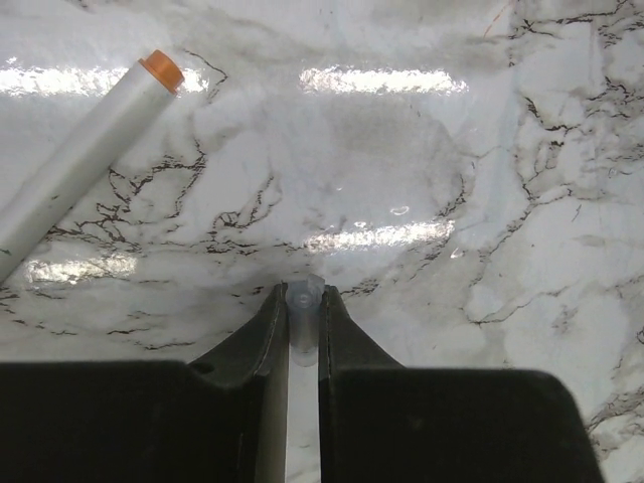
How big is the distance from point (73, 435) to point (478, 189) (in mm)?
161

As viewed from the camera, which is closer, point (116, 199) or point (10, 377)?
point (10, 377)

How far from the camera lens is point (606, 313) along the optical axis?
0.669 feet

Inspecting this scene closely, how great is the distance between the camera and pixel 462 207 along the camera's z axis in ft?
0.54

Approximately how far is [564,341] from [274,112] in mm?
183

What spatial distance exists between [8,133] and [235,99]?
0.221 feet

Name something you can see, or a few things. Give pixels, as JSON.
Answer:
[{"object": "small clear cap", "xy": [304, 308]}]

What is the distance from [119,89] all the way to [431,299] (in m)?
0.14

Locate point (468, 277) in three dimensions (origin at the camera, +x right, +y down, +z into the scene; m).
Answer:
(0.063, 0.014, 0.174)

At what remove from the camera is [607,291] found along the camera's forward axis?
19.9cm

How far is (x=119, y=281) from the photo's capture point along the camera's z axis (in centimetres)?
13.5

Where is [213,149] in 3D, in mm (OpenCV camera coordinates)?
(-37, -32, 132)

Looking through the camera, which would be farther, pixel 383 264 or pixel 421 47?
pixel 383 264

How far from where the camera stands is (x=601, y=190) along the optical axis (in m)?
0.18

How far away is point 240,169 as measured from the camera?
5.34 inches

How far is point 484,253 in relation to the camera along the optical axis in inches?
6.79

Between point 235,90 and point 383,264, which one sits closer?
point 235,90

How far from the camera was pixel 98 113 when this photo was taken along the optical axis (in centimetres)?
11.7
